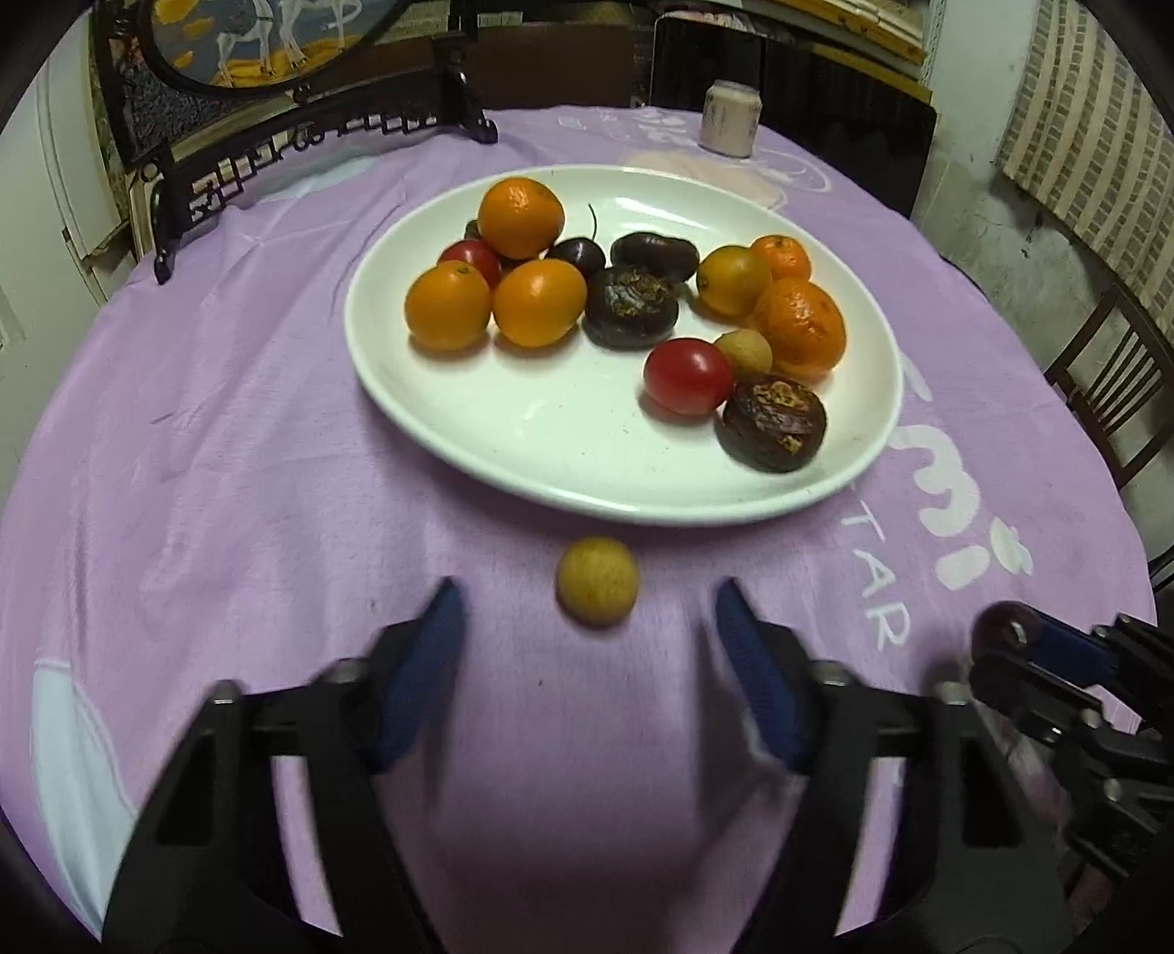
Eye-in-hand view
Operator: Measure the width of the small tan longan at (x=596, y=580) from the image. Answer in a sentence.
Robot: The small tan longan at (x=596, y=580) is roughly 23 millimeters across.
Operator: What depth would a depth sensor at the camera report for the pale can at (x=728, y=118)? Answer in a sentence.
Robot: The depth of the pale can at (x=728, y=118) is 367 millimeters.
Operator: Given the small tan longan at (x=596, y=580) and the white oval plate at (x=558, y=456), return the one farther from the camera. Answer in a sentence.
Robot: Ranking the small tan longan at (x=596, y=580) and the white oval plate at (x=558, y=456) by depth, the farther comes out as the white oval plate.
